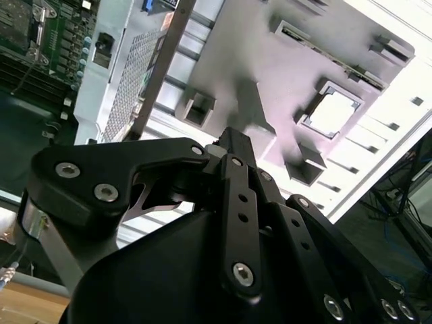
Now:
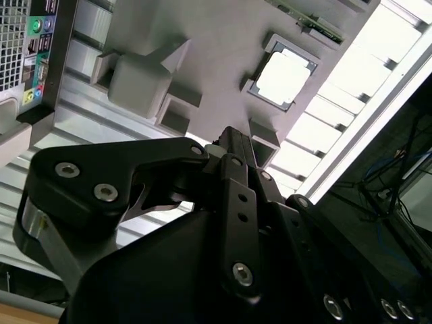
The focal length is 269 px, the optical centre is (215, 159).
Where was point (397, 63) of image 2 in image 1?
[422, 101]
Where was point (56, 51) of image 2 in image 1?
[150, 91]
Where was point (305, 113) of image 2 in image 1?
[345, 138]
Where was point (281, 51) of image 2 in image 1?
[332, 93]
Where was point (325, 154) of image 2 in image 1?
[358, 170]
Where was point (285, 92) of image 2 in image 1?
[333, 124]
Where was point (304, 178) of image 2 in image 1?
[339, 189]
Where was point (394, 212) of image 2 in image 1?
[403, 211]
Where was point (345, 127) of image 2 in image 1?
[377, 150]
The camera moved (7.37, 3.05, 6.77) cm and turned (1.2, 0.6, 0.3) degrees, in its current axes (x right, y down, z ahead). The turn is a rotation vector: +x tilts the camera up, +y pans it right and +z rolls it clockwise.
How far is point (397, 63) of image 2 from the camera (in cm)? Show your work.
In image 1: (422, 101)
Lens distortion: small
With the camera's turn undone = (422, 101) rotated by (-1.2, -0.6, -0.3) degrees = (416, 106)
Shift in y = 106 − 63 = 43 px
Pixels from centre = 106 − 159 = -53 px
Depth = (focal length × move down − pixels from centre × move ahead) ÷ shift = (269 × 3.05 − (-53) × 6.77) ÷ 43 = (820.45 − (-358.81)) ÷ 43 = 1179.26 ÷ 43 = 27.4 cm
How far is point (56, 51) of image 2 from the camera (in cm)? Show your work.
In image 1: (150, 91)
Lens distortion: small
With the camera's turn undone = (150, 91) rotated by (-1.2, -0.6, -0.3) degrees = (147, 97)
Shift in x = 147 − 56 = 91 px
Pixels from centre = 147 − 215 = -68 px
Depth = (focal length × move right − pixels from centre × move ahead) ÷ shift = (269 × 7.37 − (-68) × 6.77) ÷ 91 = (1982.53 − (-460.36)) ÷ 91 = 2442.89 ÷ 91 = 26.8 cm
